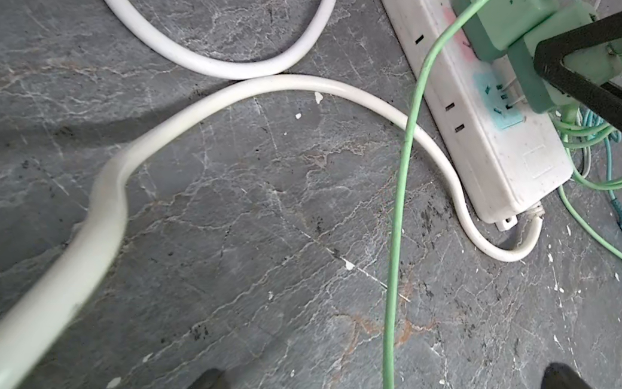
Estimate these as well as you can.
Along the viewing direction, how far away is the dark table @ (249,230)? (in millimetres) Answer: around 167 millimetres
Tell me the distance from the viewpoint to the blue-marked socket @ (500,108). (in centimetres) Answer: around 22 centimetres
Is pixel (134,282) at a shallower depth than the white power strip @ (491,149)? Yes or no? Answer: yes
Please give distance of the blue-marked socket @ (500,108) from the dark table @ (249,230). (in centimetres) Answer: around 16 centimetres
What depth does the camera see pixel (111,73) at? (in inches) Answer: around 6 inches
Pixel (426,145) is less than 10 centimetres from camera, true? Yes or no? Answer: no
